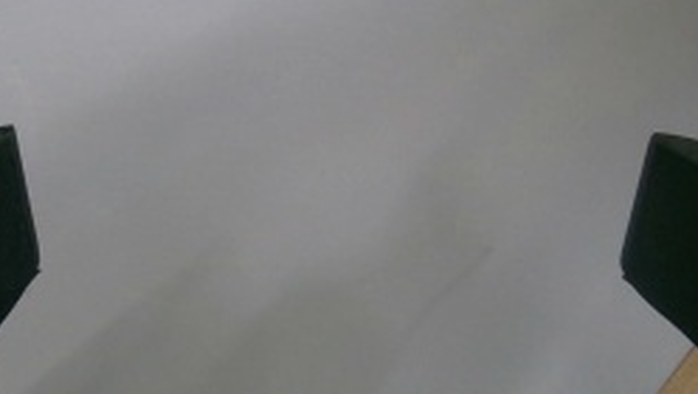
**Question:** Which of the bare bench near column 325, row 40 and the surface at column 381, row 268 is the camera farther from?
**Answer:** Between the bare bench near column 325, row 40 and the surface at column 381, row 268, the object deeper in the scene is the bare bench near column 325, row 40.

**Question:** what is distance between the bare bench near column 325, row 40 and the surface at column 381, row 268
Report lengths in cm.
**Answer:** Going straight from the bare bench near column 325, row 40 to the surface at column 381, row 268 covers 6.9 centimeters.

**Question:** For this image, is the surface at column 339, row 263 less than 8 centimeters away from the camera? (yes/no)
**Answer:** no

**Question:** How far from the camera would you say the surface at column 113, row 192 is? Report lengths in cm.
**Answer:** The estimated depth of the surface at column 113, row 192 from the camera is 13.5 centimeters.

**Question:** distance from camera to the surface at column 505, row 257? Report lengths in cm.
**Answer:** The distance from the camera to the surface at column 505, row 257 comes out to 14.5 centimeters.

**Question:** Is the gap between the camera and the surface at column 74, row 102 smaller than 10 centimeters? (yes/no)
**Answer:** no

**Question:** So how far away from us is the surface at column 263, row 178 in this picture? Report lengths in cm.
**Answer:** Measured from the camera, the surface at column 263, row 178 is 14.4 centimeters away.

